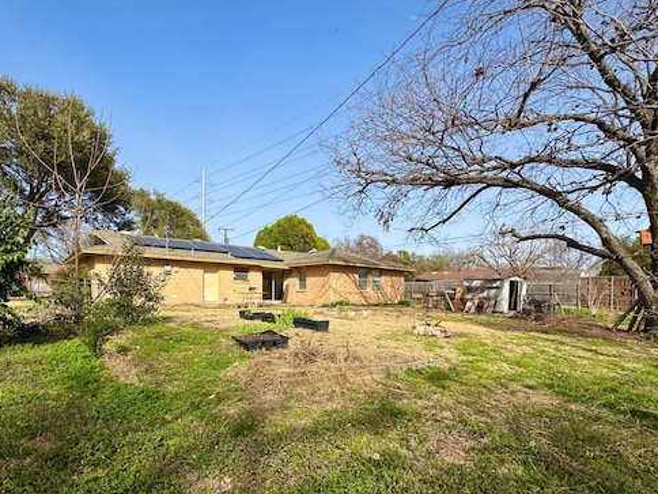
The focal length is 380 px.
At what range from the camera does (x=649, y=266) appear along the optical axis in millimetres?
10384

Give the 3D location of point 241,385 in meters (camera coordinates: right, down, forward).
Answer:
(-1.06, 1.68, 4.54)

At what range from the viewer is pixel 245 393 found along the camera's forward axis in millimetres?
4268

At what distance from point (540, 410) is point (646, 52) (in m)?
3.51

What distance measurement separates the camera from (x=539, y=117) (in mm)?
6368

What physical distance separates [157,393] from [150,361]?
5.80 feet

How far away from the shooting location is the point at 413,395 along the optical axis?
435 cm

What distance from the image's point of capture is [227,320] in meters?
11.4

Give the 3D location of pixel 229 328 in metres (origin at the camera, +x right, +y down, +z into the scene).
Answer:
(-2.51, 2.05, 9.41)

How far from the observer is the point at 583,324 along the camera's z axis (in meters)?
11.7

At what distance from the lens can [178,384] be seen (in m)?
4.61

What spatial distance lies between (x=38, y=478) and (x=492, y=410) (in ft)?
12.9

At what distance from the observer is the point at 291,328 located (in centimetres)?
960

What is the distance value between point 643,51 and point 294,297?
2093 centimetres

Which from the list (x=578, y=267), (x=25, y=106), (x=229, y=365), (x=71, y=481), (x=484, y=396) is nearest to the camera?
(x=71, y=481)

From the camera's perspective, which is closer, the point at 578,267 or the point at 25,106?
the point at 25,106

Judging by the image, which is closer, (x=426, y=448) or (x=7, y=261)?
(x=426, y=448)

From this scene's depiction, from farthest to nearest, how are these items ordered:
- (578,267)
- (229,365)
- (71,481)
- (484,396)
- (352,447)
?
(578,267), (229,365), (484,396), (352,447), (71,481)

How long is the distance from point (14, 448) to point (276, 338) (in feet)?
13.3

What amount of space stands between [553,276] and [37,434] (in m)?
29.3

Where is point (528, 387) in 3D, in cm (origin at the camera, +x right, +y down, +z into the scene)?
(260, 183, 489)

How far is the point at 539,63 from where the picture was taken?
99.7 inches

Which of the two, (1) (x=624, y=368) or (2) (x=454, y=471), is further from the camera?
(1) (x=624, y=368)
